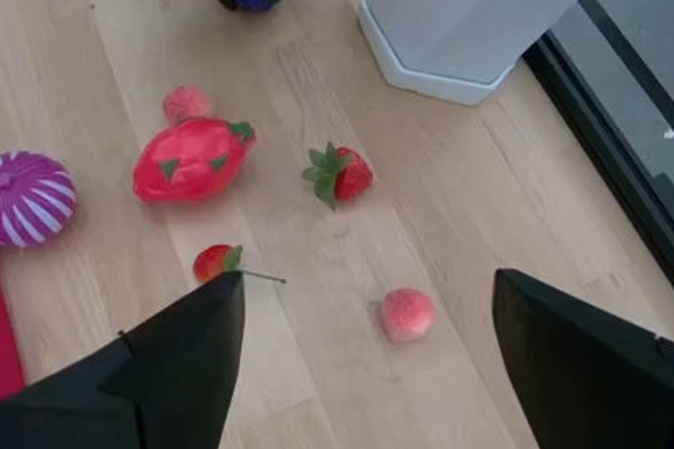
Q1. Seen from the camera, which direction should I sweep my arm to get from the red fruit at (219, 258) over to the purple-white striped ball at (20, 192): right or left? Return JSON.
A1. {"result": "left"}

Q2. To push the red fruit at (219, 258) away from the strawberry at (341, 174), which side of the red fruit at (219, 258) does my hand go on, left or right, from the camera's view? Return JSON.
A2. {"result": "right"}

Q3. If you reflected this image in a mirror held along its side edge, would the reflection show the purple-white striped ball at (20, 192) to the left or right of the strawberry at (341, 174)? Return JSON.
A3. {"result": "right"}

